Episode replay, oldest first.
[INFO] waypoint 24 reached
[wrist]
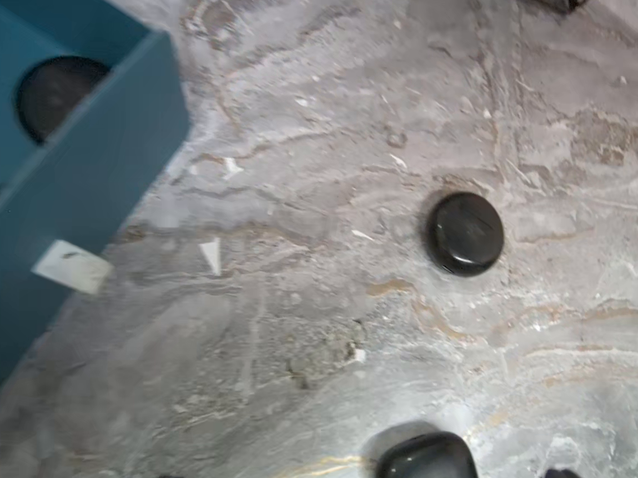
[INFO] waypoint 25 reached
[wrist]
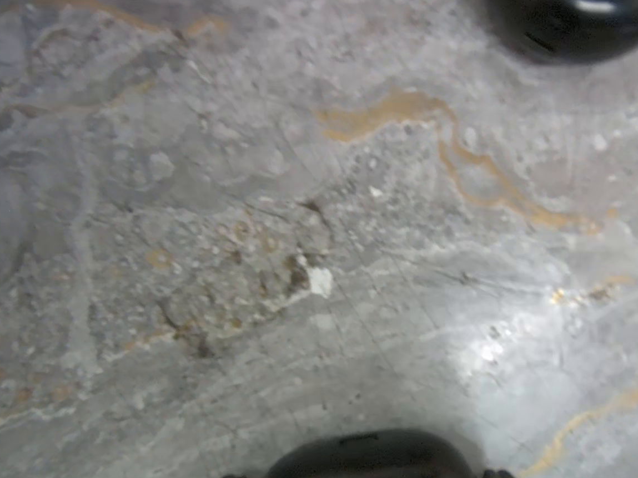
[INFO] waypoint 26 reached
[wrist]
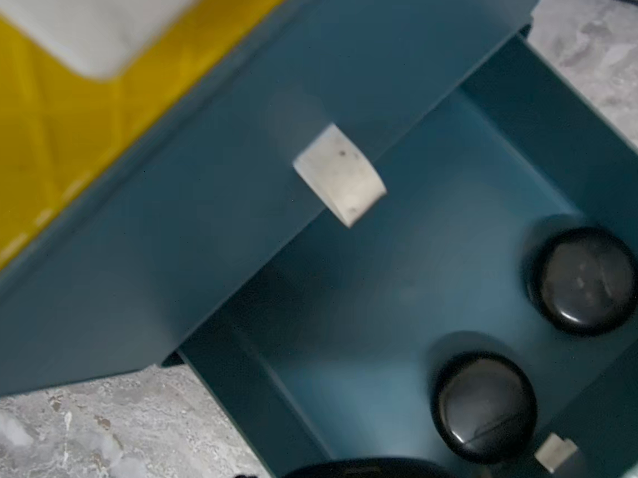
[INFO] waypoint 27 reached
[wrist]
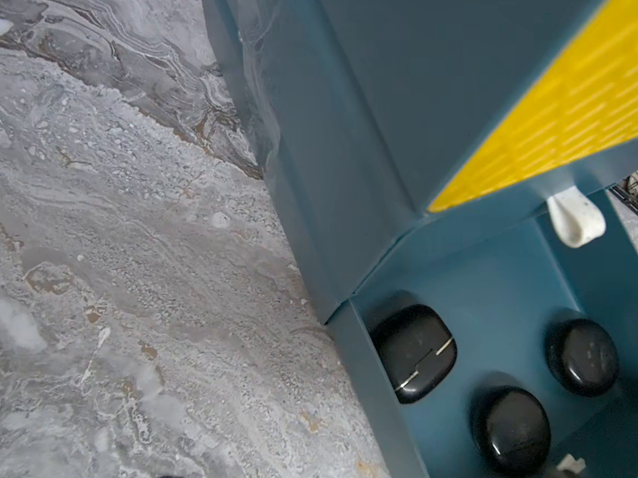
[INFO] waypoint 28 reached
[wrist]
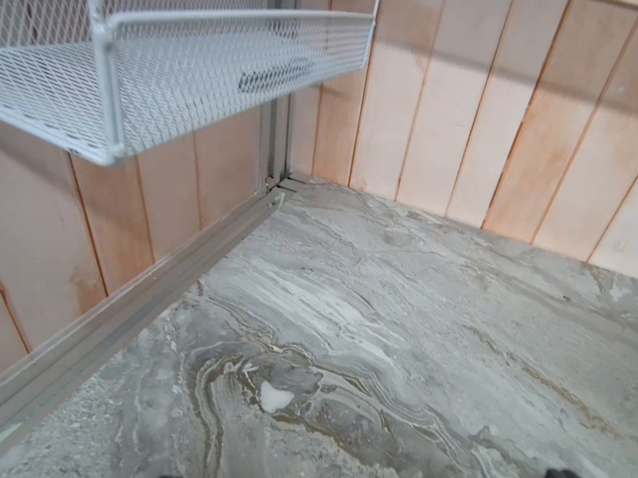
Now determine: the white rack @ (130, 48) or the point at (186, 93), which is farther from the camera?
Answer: The point at (186, 93)
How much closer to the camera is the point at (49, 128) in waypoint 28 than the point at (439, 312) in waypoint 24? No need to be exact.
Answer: 46 mm
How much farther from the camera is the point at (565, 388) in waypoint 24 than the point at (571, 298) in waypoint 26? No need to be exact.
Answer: 47 mm
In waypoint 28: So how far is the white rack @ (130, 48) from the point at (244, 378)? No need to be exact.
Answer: 169 mm
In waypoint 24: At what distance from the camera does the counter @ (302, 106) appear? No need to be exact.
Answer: 235 mm
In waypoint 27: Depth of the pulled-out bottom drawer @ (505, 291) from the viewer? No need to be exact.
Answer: 252 mm
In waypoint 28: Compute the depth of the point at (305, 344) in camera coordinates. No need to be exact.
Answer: 260 mm
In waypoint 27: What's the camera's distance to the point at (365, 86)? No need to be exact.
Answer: 94 mm
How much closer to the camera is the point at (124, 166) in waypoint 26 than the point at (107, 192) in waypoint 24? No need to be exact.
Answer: 108 mm
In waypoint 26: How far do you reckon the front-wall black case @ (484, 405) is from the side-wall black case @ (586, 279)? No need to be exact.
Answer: 73 mm
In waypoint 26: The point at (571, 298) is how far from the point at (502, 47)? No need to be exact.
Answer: 108 mm
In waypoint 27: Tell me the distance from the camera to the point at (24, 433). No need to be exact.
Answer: 192 mm
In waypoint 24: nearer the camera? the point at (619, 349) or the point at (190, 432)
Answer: The point at (190, 432)
